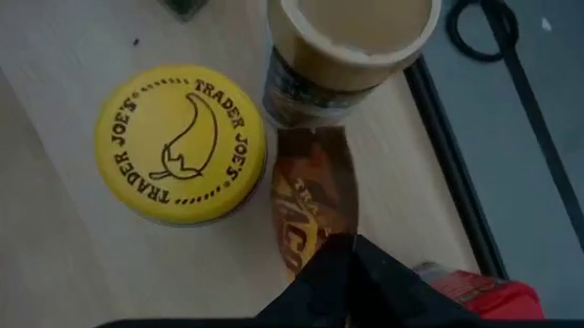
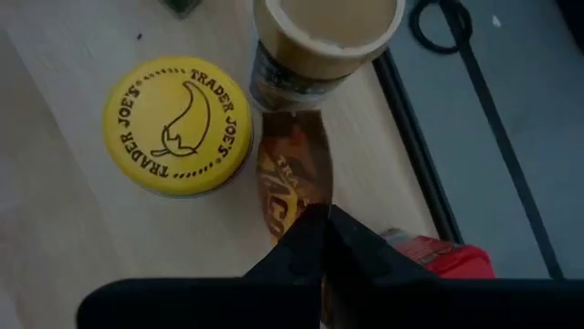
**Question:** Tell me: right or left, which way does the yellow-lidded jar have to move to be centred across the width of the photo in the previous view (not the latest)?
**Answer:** Right.

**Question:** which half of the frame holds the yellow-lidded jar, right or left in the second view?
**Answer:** Left.

